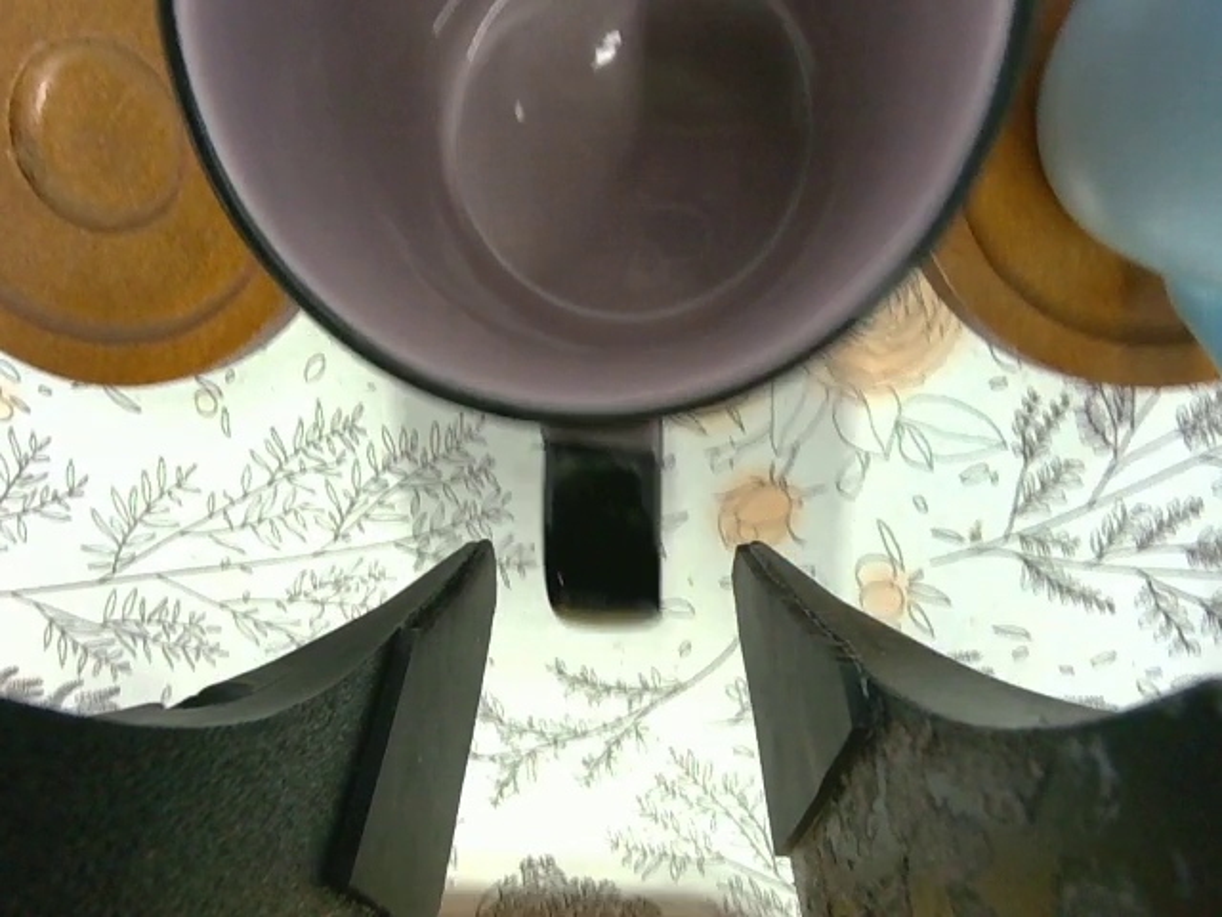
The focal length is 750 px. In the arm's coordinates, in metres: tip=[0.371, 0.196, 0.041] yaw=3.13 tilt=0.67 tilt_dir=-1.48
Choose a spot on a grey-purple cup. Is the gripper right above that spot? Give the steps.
Grey-purple cup: pixel (594, 172)
Going straight down, the gripper lands at: (626, 513)
Error right in the picture: about -0.007 m
Error up in the picture: about 0.077 m
Picture right, in the arm's axes = (cos(yaw), sin(yaw)) = (cos(3.13), sin(3.13)) = (-1.000, 0.012)
Picture up, in the arm's axes = (-sin(yaw), cos(yaw)) = (-0.012, -1.000)
Move = error right * picture right + error up * picture up = -0.007 * (-1.000, 0.012) + 0.077 * (-0.012, -1.000) = (0.006, -0.077) m
Goal = tip + move = (0.371, 0.196) + (0.006, -0.077) = (0.377, 0.119) m
Distance to move = sqrt(0.006^2 + (-0.077)^2) = 0.077 m
Lined up (within 0.02 m)? 0.077 >= 0.02, so no
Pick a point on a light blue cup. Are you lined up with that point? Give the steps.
Light blue cup: pixel (1146, 134)
Going straight down, the gripper lands at: (626, 513)
Error right in the picture: about 0.079 m
Error up in the picture: about 0.074 m
Picture right, in the arm's axes = (cos(yaw), sin(yaw)) = (cos(3.13), sin(3.13)) = (-1.000, 0.012)
Picture up, in the arm's axes = (-sin(yaw), cos(yaw)) = (-0.012, -1.000)
Move = error right * picture right + error up * picture up = 0.079 * (-1.000, 0.012) + 0.074 * (-0.012, -1.000) = (-0.080, -0.073) m
Goal = tip + move = (0.371, 0.196) + (-0.080, -0.073) = (0.291, 0.123) m
Distance to move = sqrt((-0.080)^2 + (-0.073)^2) = 0.108 m
Lined up (within 0.02 m)? 0.108 >= 0.02, so no
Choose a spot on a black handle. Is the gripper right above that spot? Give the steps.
Black handle: pixel (606, 518)
Going straight down, the gripper lands at: (626, 513)
Error right in the picture: about 0.003 m
Error up in the picture: about 0.023 m
Picture right, in the arm's axes = (cos(yaw), sin(yaw)) = (cos(3.13), sin(3.13)) = (-1.000, 0.012)
Picture up, in the arm's axes = (-sin(yaw), cos(yaw)) = (-0.012, -1.000)
Move = error right * picture right + error up * picture up = 0.003 * (-1.000, 0.012) + 0.023 * (-0.012, -1.000) = (-0.003, -0.023) m
Goal = tip + move = (0.371, 0.196) + (-0.003, -0.023) = (0.368, 0.173) m
Distance to move = sqrt((-0.003)^2 + (-0.023)^2) = 0.023 m
Lined up (within 0.02 m)? 0.023 >= 0.02, so no
